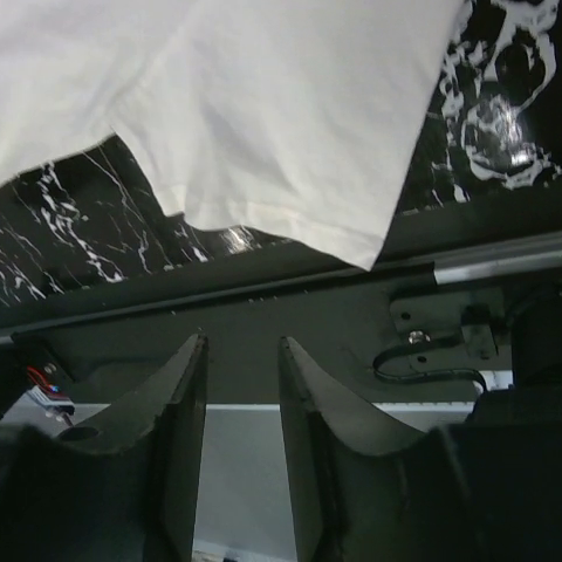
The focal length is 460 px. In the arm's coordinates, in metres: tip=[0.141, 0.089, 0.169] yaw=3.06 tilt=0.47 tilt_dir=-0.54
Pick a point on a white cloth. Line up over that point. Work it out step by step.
White cloth: pixel (269, 116)
Where the gripper would land: (357, 162)
Gap right in the image ~ -0.053 m
Gap up in the image ~ 0.021 m
Image right, in the arm's axes = (cos(yaw), sin(yaw)) = (cos(3.06), sin(3.06)) = (-0.997, 0.082)
Image up, in the arm's axes = (-sin(yaw), cos(yaw)) = (-0.082, -0.997)
Move = gap right * image right + gap up * image up = -0.053 * (-0.997, 0.082) + 0.021 * (-0.082, -0.997) = (0.051, -0.025) m
Target = tip + move = (0.141, 0.089) + (0.051, -0.025) = (0.192, 0.064) m
Length of the move = sqrt(0.051**2 + (-0.025)**2) = 0.057 m
Lined up to begin with (within 0.02 m)? 0.057 >= 0.02, so no
